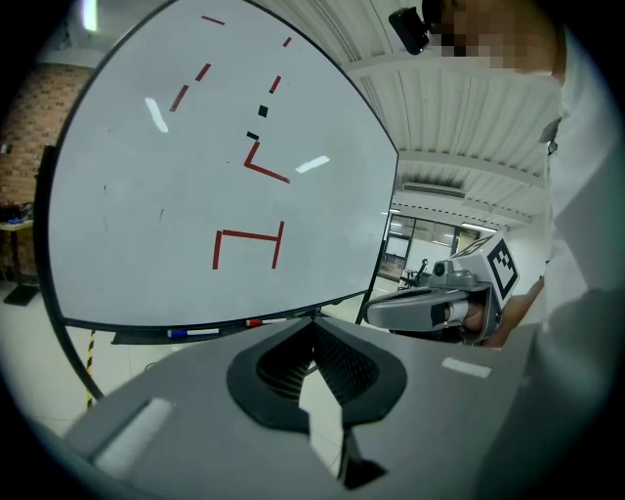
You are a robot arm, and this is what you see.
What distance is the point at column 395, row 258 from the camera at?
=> 456.6 centimeters.
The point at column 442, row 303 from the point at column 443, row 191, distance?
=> 417.3 centimeters.
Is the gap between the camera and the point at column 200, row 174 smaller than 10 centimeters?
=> No.
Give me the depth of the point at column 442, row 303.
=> 10.3 centimeters.
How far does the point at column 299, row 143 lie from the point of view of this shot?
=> 33.1 centimeters.
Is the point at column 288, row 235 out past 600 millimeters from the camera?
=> No.
